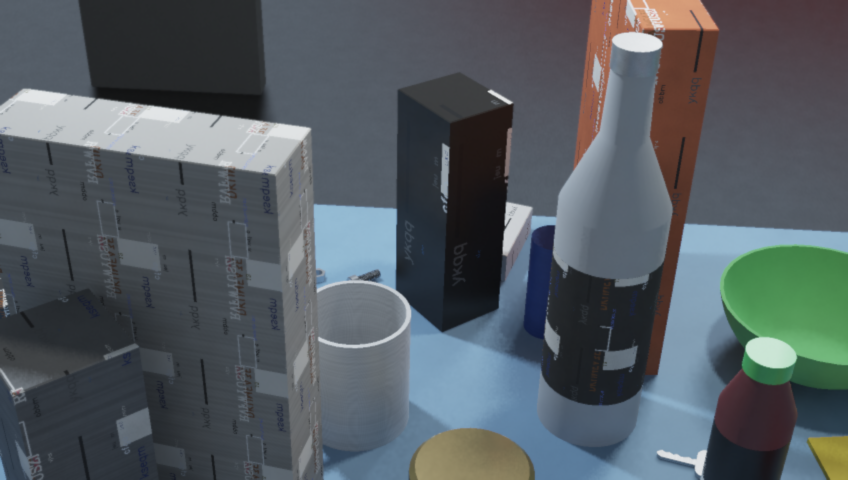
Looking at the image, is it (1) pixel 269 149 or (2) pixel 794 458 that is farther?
(2) pixel 794 458

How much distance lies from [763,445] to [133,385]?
38.1cm

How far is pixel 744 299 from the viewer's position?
92.4 centimetres

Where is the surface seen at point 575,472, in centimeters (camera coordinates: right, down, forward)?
(10.8, 16.6, 78.6)

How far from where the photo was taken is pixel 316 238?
1.04 metres

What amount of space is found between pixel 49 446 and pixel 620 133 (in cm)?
38.5

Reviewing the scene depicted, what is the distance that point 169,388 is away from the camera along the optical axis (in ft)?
2.22

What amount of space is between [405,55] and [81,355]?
10.114 feet

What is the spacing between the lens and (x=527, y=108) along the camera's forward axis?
10.796 ft

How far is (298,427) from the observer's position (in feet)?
2.26

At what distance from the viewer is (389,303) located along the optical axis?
81.0 cm

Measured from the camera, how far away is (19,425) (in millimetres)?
576

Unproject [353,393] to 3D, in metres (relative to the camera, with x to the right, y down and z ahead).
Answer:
(-0.049, 0.107, 0.769)

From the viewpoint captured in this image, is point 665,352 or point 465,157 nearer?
point 465,157

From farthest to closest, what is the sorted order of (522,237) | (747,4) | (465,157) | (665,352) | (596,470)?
(747,4)
(522,237)
(665,352)
(465,157)
(596,470)

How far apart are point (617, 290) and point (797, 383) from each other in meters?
0.22

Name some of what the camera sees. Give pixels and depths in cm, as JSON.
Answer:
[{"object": "mug", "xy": [364, 371], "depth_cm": 75.9}, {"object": "bottle", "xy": [607, 263], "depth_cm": 72.1}]

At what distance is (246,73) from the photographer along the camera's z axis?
10.779ft
